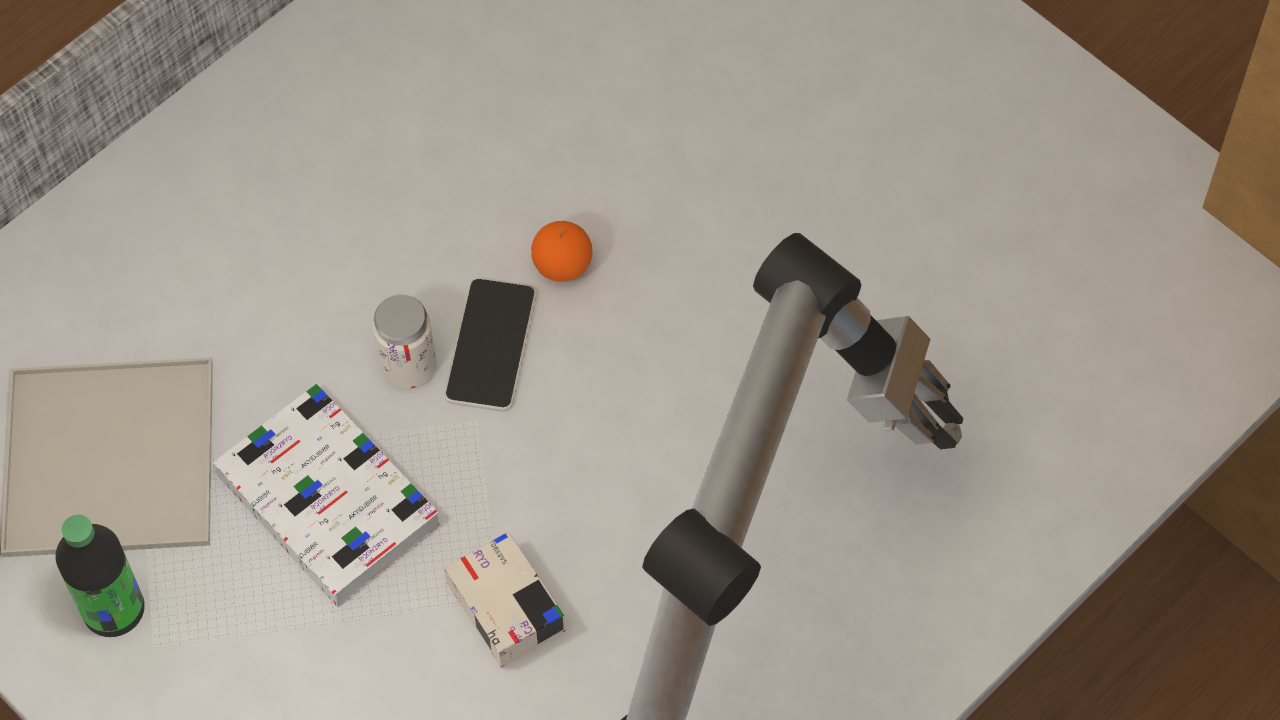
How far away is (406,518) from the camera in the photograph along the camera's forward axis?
9.613 feet

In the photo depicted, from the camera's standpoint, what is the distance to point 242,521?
2967 mm

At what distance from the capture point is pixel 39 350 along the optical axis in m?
3.068

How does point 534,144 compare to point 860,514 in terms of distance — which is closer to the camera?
point 860,514

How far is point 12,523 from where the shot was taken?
296.6 cm

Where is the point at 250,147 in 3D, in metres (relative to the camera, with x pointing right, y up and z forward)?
(-0.447, 0.244, 3.189)

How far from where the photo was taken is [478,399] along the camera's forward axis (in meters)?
3.024

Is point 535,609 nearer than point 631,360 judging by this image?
Yes

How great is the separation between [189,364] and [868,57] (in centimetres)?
86.1

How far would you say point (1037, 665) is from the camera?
355.6cm

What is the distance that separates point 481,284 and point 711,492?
733 millimetres

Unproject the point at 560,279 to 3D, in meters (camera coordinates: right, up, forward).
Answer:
(-0.088, 0.089, 3.071)

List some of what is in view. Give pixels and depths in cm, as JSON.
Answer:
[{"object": "bottle", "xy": [99, 577], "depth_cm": 278.2}, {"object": "box", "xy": [505, 599], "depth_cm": 287.4}]

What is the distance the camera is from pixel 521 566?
2891 mm

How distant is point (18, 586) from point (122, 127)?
1.871 ft

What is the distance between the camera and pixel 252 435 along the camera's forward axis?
297.8 centimetres

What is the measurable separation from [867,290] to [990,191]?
0.193m
